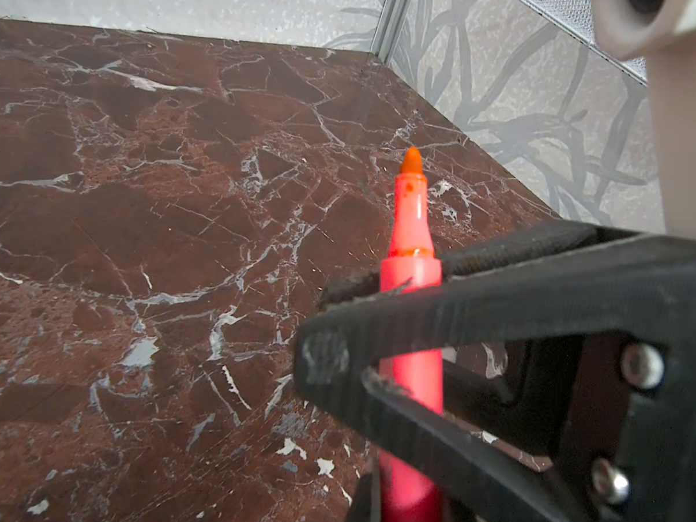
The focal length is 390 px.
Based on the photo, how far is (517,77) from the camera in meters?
0.632

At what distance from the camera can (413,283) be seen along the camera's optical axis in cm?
8.8

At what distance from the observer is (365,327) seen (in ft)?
0.249

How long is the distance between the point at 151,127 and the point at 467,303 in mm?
397

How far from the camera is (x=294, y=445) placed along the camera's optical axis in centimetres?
23.5

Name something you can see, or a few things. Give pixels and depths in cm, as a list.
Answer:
- bare red-pink pen (410, 374): 8.4 cm

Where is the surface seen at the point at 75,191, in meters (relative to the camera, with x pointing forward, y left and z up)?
(0.319, 0.189, 0.046)

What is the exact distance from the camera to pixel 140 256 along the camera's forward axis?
0.296 metres

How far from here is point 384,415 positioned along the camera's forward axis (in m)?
0.076

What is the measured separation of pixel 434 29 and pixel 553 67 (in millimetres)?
239

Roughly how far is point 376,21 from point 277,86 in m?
0.352

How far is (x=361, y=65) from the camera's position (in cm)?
68.8

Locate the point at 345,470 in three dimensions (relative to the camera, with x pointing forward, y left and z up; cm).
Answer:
(23.3, 0.0, -11.8)

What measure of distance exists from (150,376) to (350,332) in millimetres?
205

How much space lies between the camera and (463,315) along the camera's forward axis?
0.227 ft

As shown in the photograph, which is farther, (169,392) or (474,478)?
(169,392)

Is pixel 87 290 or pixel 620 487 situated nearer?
pixel 620 487

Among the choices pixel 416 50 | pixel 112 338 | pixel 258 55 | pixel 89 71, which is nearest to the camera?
pixel 112 338
